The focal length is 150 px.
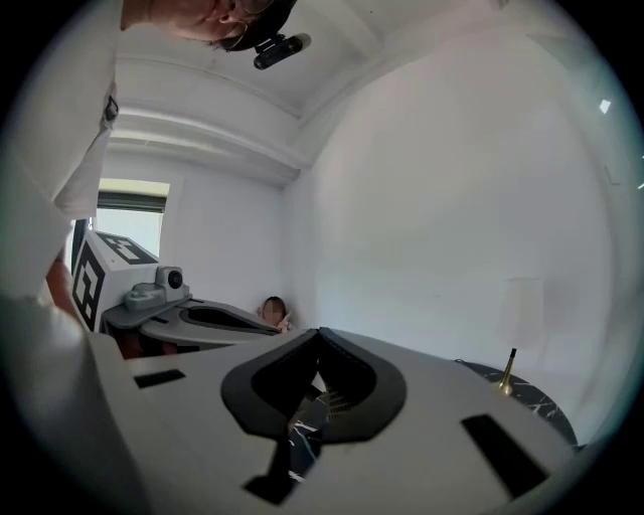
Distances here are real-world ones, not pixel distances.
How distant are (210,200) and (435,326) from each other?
1719 mm

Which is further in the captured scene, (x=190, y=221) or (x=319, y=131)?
(x=319, y=131)

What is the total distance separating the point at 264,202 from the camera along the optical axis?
1.409m

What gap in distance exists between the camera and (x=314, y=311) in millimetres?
1130

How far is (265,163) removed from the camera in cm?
114.2

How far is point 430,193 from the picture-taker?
583mm

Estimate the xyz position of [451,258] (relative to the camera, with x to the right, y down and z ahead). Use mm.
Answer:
(537, 12, 528)

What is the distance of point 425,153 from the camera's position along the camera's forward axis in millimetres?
578

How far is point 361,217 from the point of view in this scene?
84.9 cm

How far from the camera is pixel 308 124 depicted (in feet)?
4.280

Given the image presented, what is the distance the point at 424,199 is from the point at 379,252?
340 millimetres

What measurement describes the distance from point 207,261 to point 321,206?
994 millimetres

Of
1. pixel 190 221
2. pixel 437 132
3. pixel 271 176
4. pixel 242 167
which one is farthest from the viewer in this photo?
pixel 271 176

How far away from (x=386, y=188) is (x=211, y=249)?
1320 millimetres

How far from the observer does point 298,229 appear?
1.298 metres

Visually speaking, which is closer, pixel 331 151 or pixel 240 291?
pixel 331 151

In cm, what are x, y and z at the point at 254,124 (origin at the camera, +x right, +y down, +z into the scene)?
(-73.6, -139.6, 123.6)
